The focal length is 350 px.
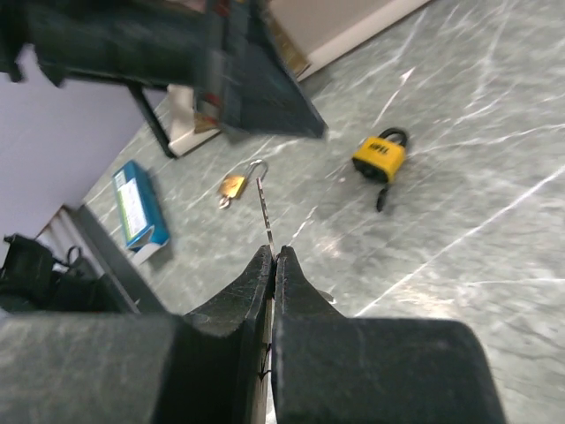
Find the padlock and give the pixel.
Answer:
[380,156]

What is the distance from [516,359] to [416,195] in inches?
6.51

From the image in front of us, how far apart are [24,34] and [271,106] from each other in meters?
0.168

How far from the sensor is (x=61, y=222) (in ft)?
2.313

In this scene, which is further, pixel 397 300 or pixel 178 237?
pixel 178 237

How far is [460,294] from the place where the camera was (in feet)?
0.958

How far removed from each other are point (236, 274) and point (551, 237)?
31.6 cm

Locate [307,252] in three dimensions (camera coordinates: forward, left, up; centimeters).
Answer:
(38.6, -2.1, -4.7)

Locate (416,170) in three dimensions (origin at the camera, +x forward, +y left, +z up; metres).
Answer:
(0.368, -0.135, 0.042)

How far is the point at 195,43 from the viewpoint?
24.0 centimetres

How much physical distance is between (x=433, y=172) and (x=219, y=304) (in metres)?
0.325

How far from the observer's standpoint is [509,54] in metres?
0.379

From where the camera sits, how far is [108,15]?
0.742 ft

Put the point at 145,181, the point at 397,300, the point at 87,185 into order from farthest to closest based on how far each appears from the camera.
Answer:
the point at 87,185 > the point at 145,181 > the point at 397,300

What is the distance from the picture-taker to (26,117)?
630mm

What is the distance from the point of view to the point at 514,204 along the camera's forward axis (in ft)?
0.999

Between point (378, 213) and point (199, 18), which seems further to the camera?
point (378, 213)

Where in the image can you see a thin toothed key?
(264, 208)

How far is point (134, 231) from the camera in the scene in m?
0.498
